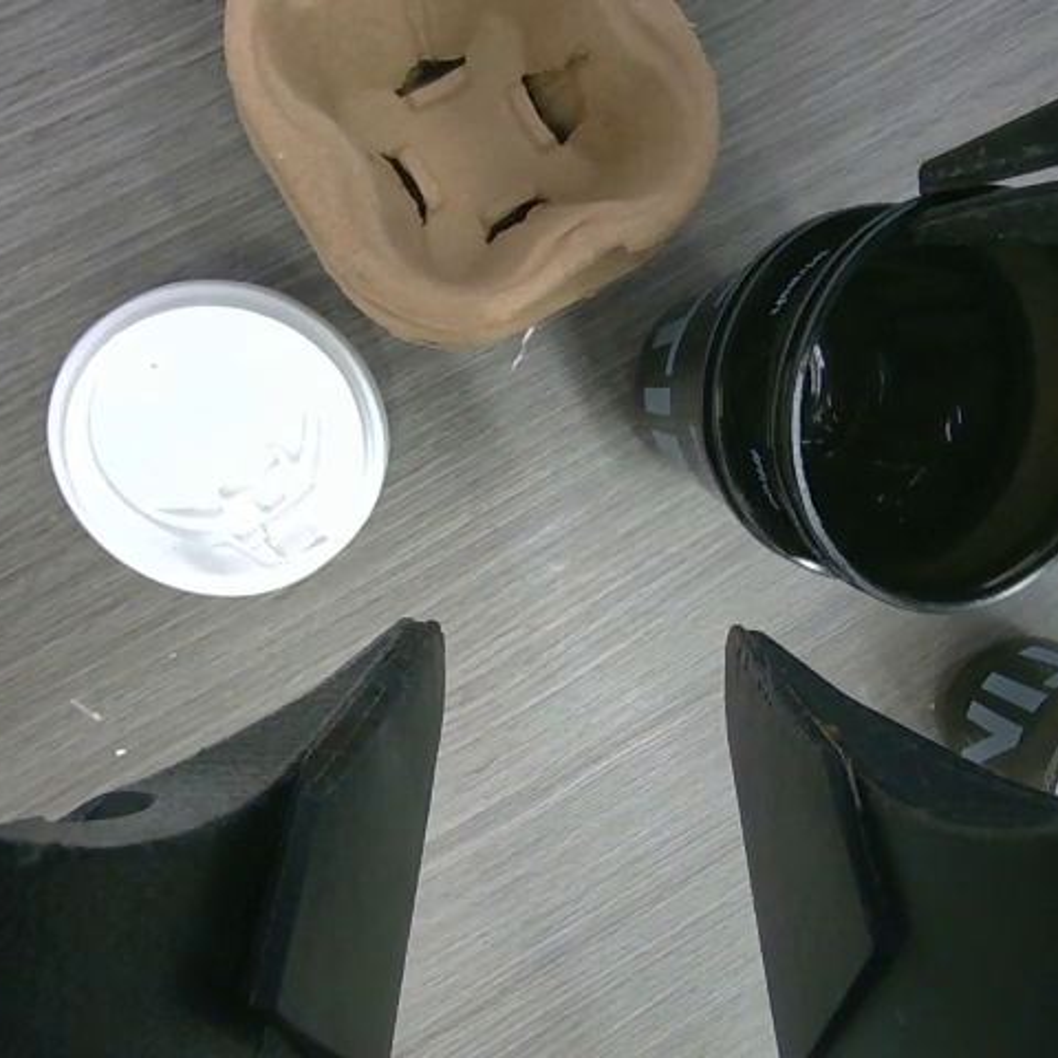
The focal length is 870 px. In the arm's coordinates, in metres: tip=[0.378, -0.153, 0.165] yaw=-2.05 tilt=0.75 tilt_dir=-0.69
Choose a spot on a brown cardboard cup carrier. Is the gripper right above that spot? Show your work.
Brown cardboard cup carrier: at (472, 157)
Going straight down, the gripper lands at: (500, 523)
Error right in the image ≈ -0.010 m
Error up in the image ≈ 0.109 m
Image right, in the arm's axes = (cos(yaw), sin(yaw)) = (cos(-2.05), sin(-2.05)) = (-0.461, -0.887)
Image up, in the arm's axes = (-sin(yaw), cos(yaw)) = (0.887, -0.461)
Move = error right × image right + error up × image up = -0.010 × (-0.461, -0.887) + 0.109 × (0.887, -0.461) = (0.101, -0.041) m
Target = tip + move = (0.378, -0.153) + (0.101, -0.041) = (0.479, -0.194) m
Distance to move = √(0.101² + (-0.041)²) = 0.109 m
Lined up (within 0.02 m)? 0.109 ≥ 0.02, so no
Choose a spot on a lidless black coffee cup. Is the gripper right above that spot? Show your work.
Lidless black coffee cup: at (920, 408)
Going straight down, the gripper lands at: (500, 523)
Error right in the image ≈ 0.106 m
Error up in the image ≈ 0.039 m
Image right, in the arm's axes = (cos(yaw), sin(yaw)) = (cos(-2.05), sin(-2.05)) = (-0.461, -0.887)
Image up, in the arm's axes = (-sin(yaw), cos(yaw)) = (0.887, -0.461)
Move = error right × image right + error up × image up = 0.106 × (-0.461, -0.887) + 0.039 × (0.887, -0.461) = (-0.014, -0.112) m
Target = tip + move = (0.378, -0.153) + (-0.014, -0.112) = (0.364, -0.265) m
Distance to move = √((-0.014)² + (-0.112)²) = 0.113 m
Lined up (within 0.02 m)? 0.113 ≥ 0.02, so no
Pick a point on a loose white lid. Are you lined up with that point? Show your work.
Loose white lid: at (217, 435)
Going straight down, the gripper lands at: (500, 523)
Error right in the image ≈ -0.083 m
Error up in the image ≈ 0.031 m
Image right, in the arm's axes = (cos(yaw), sin(yaw)) = (cos(-2.05), sin(-2.05)) = (-0.461, -0.887)
Image up, in the arm's axes = (-sin(yaw), cos(yaw)) = (0.887, -0.461)
Move = error right × image right + error up × image up = -0.083 × (-0.461, -0.887) + 0.031 × (0.887, -0.461) = (0.066, 0.059) m
Target = tip + move = (0.378, -0.153) + (0.066, 0.059) = (0.444, -0.094) m
Distance to move = √(0.066² + 0.059²) = 0.089 m
Lined up (within 0.02 m)? 0.089 ≥ 0.02, so no
